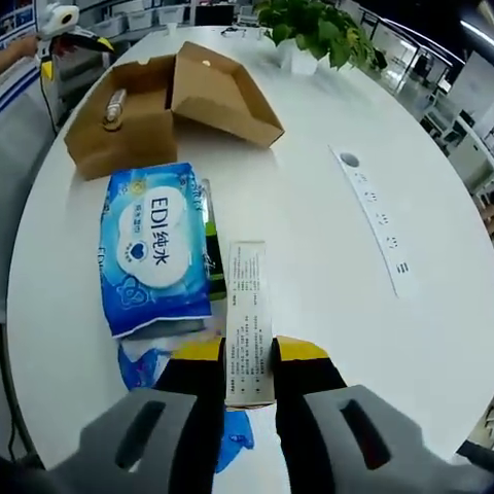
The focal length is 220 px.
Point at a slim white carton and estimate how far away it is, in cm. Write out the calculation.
Location: (247, 310)
Endpoints: (226, 324), (271, 324)
Apparent size = 271 - 226 = 45 px
Real size ≈ 2.6 cm
Distance from the camera = focal length * real size / apparent size = 220 * 2.6 / 45 = 12.7 cm
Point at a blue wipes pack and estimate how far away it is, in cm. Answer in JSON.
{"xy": [154, 247], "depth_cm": 18.9}
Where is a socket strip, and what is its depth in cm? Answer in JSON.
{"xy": [377, 216], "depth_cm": 29.6}
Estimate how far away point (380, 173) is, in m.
0.349
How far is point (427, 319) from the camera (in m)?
0.232
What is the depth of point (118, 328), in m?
0.153
